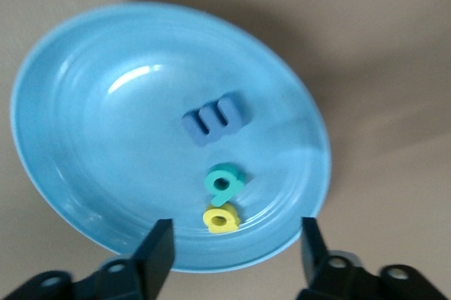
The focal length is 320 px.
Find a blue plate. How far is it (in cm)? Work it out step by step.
Location: (106, 88)
Opposite edges: (13, 89), (328, 182)
Size in pixels = sqrt((328 - 13)**2 + (182 - 89)**2) = 328 px
Actual size ~ 19.1 cm
Distance from the camera = focal length * actual size / size in pixels = 320 * 19.1 / 328 = 18.6 cm
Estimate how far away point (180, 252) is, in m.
0.246
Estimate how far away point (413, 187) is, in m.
0.215
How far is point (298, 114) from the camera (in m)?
0.185
